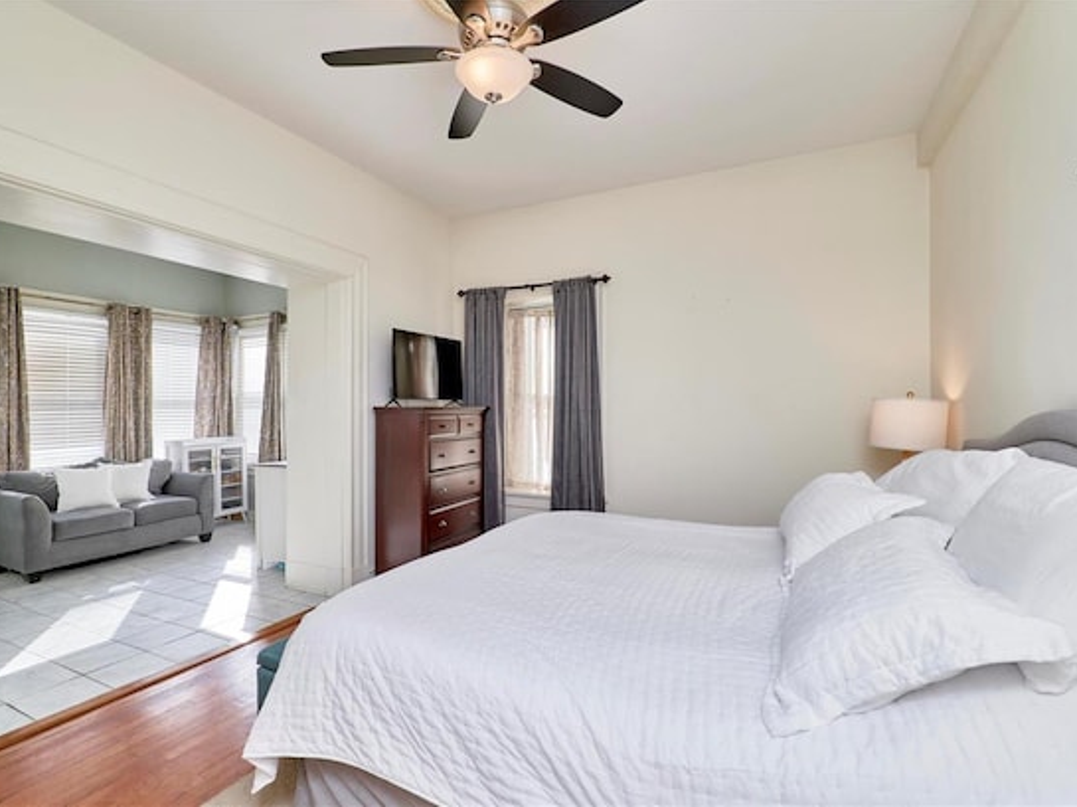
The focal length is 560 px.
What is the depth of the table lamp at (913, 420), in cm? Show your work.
Opposite edges: (868, 423), (948, 423)
Physical span ≈ 39.1 cm
Span in the image = 948 − 868 = 80 px
Depth = focal length × physical span / span in the image = 560 × 39.1 / 80 = 273.7 cm
